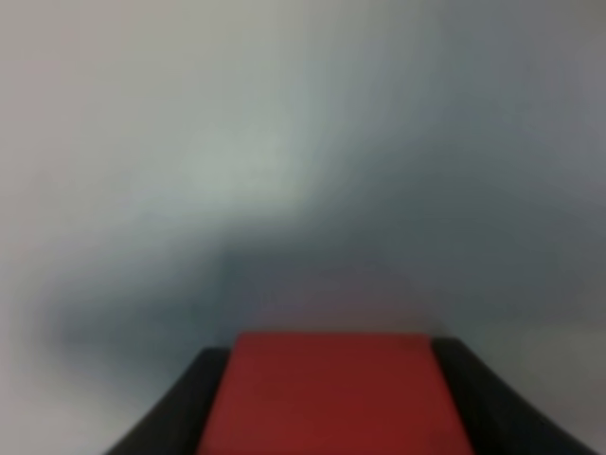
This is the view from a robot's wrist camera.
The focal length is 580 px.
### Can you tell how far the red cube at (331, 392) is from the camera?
3.8 in

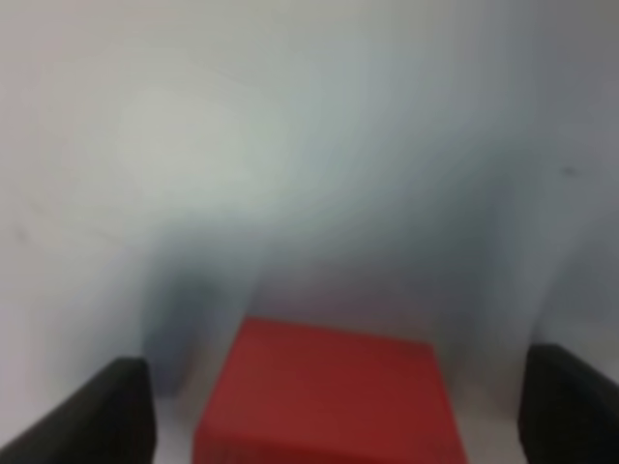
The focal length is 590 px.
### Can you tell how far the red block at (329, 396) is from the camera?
3.9 in

